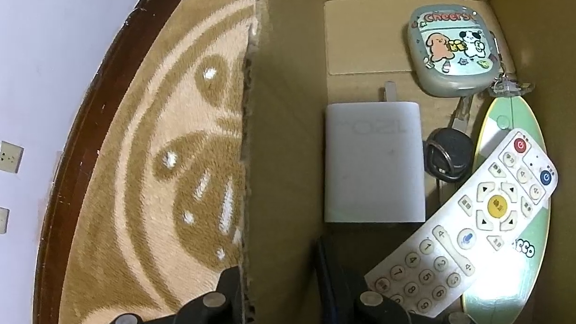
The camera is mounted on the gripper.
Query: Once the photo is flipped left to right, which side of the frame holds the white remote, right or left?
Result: left
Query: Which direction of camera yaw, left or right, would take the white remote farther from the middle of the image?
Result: left
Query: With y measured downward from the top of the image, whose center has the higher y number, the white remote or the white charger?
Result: the white remote
